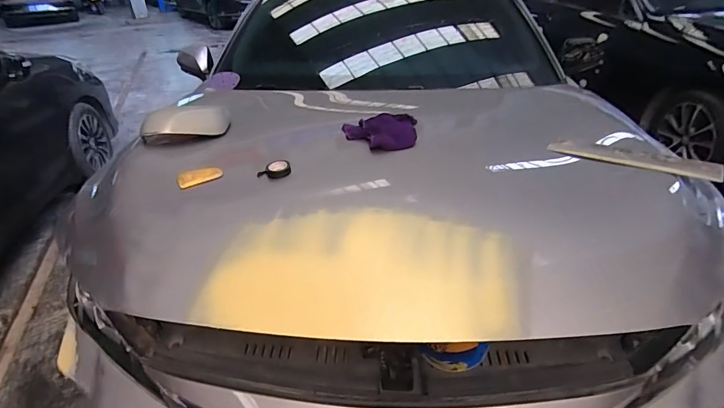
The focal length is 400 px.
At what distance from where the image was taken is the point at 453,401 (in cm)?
71.5

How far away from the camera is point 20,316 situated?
1886 millimetres

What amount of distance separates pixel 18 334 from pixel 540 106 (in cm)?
254.6

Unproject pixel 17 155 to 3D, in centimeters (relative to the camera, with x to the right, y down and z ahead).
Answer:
(-194.5, -27.2, 217.7)

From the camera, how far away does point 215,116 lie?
1.122 metres

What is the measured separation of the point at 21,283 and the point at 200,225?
2.014 metres

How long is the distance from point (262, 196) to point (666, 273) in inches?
30.77

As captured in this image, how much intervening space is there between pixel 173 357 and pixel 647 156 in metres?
1.151

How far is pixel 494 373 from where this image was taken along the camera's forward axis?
30.35 inches

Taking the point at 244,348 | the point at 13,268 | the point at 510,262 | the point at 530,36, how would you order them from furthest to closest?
the point at 13,268
the point at 530,36
the point at 244,348
the point at 510,262

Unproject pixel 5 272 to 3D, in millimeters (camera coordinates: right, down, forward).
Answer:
(-1899, 363, 2052)

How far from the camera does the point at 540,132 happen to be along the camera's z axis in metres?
1.722

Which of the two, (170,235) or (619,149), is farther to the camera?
(619,149)

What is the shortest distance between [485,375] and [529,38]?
61.49 inches

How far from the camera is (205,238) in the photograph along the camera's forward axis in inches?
29.61

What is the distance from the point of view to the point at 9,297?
1.975 meters

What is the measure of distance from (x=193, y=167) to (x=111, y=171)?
0.703 feet

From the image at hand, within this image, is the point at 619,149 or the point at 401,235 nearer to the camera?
the point at 401,235

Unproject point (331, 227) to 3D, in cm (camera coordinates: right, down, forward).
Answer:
(-5.9, 4.6, 75.5)

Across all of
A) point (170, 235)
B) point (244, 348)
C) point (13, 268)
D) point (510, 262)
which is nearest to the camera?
point (510, 262)

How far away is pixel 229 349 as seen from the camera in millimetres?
822

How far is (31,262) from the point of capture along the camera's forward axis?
7.229ft
